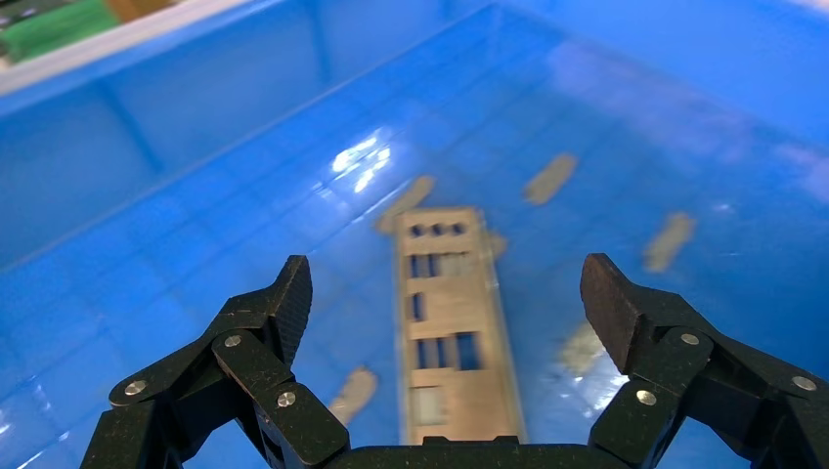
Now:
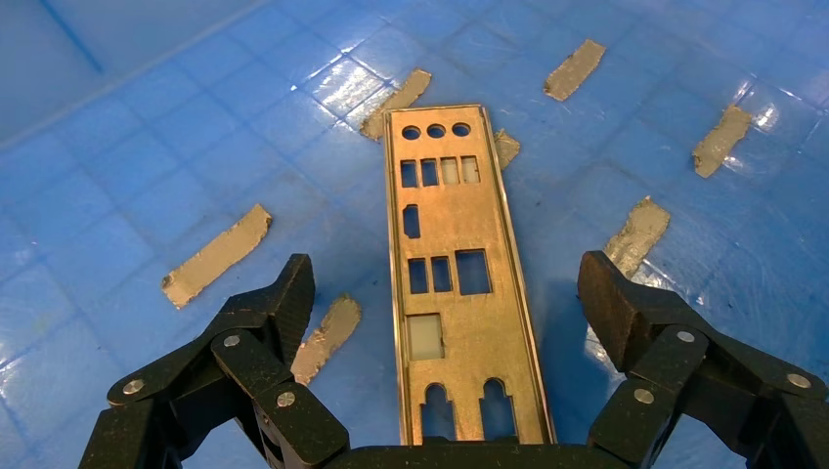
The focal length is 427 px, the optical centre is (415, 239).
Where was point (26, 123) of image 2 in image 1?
[97, 212]
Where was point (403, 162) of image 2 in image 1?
[411, 256]
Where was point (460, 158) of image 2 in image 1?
[459, 253]
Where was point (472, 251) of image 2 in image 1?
[469, 333]
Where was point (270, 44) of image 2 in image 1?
[300, 149]
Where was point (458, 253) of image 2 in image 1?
[456, 335]
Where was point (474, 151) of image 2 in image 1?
[470, 248]
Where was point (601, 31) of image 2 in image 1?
[573, 146]
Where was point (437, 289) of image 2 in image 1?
[438, 365]
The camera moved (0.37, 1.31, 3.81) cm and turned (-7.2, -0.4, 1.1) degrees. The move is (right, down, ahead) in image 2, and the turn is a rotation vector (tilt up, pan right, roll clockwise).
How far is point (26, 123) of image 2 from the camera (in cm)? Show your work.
Same point in image 1: (97, 212)
Lens distortion: small
Without the rotation = (97, 212) rotated by (7.2, 0.4, -1.1) degrees = (96, 164)
Shift in x = 96 - 26 = 70 px
Pixels from centre = 96 - 415 = -319 px
Depth = (focal length * move right - pixels from centre * move ahead) / shift = (427 * 0.37 - (-319) * 3.81) / 70 = (157.99 - (-1215.39)) / 70 = 1373.38 / 70 = 19.6 cm
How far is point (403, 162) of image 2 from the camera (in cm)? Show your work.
Same point in image 1: (411, 256)
Lens distortion: small
Without the rotation = (411, 256) rotated by (7.2, 0.4, -1.1) degrees = (414, 202)
Shift in y = 202 - 162 = 40 px
Pixels from centre = 202 - 239 = -37 px
Depth = (focal length * move down - pixels from centre * move ahead) / shift = (427 * 1.31 - (-37) * 3.81) / 40 = (559.37 - (-140.97)) / 40 = 700.34 / 40 = 17.5 cm
